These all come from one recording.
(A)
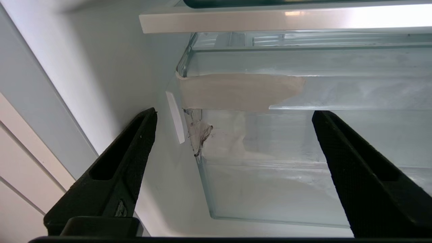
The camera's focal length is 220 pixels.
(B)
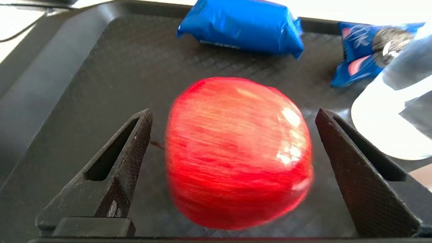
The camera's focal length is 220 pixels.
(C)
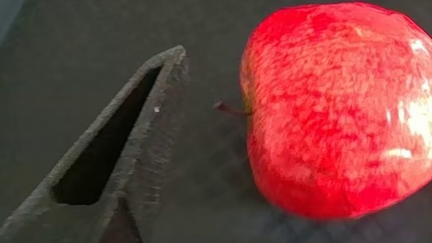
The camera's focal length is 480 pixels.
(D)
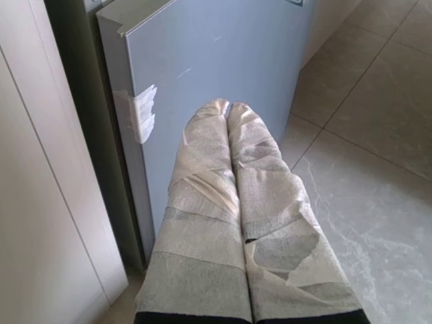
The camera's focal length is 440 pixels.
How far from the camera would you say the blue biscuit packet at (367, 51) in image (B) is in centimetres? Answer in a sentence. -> Along the camera's viewing axis, the blue biscuit packet at (367, 51) in image (B) is 19 cm out.
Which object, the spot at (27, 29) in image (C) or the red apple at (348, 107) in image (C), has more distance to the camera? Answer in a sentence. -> Of the spot at (27, 29) in image (C) and the red apple at (348, 107) in image (C), the one farther from the camera is the spot at (27, 29) in image (C).
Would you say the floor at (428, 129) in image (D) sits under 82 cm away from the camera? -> No.
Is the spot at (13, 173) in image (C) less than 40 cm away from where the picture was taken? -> Yes.
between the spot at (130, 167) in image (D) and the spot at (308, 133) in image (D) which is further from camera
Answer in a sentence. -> From the camera's viewpoint, the farther of the spot at (130, 167) in image (D) and the spot at (308, 133) in image (D) is the spot at (308, 133) in image (D).
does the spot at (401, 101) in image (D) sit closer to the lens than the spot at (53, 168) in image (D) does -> No.
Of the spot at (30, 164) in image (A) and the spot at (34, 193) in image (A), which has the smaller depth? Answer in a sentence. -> Out of the spot at (30, 164) in image (A) and the spot at (34, 193) in image (A), closest to the camera is the spot at (30, 164) in image (A).
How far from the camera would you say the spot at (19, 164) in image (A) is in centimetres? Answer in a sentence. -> The camera's distance to the spot at (19, 164) in image (A) comes out to 19 cm.
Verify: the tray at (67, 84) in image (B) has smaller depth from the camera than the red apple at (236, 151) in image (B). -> No.
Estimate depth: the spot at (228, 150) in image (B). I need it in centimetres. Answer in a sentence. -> Relative to the camera, the spot at (228, 150) in image (B) sits at a depth of 10 cm.
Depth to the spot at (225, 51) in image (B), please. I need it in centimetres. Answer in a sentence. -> The z-distance from the camera to the spot at (225, 51) in image (B) is 24 cm.
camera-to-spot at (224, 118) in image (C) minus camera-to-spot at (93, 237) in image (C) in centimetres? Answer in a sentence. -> The distance from the camera to the spot at (224, 118) in image (C) exceeds that to the spot at (93, 237) in image (C) by 16 cm.
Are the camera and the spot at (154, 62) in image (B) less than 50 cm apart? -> Yes.
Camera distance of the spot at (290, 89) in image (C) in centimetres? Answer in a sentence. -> The camera's distance to the spot at (290, 89) in image (C) comes out to 16 cm.
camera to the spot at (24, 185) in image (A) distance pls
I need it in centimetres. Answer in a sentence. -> Relative to the camera, the spot at (24, 185) in image (A) sits at a depth of 21 cm.
